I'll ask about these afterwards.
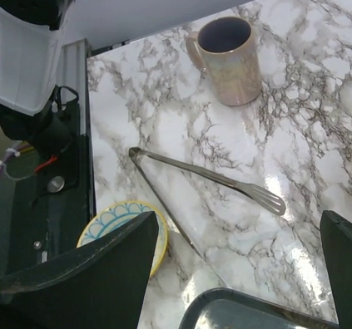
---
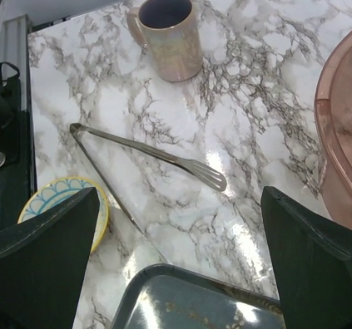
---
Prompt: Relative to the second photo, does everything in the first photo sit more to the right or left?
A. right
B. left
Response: A. right

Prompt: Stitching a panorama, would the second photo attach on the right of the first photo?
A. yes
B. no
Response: A. yes

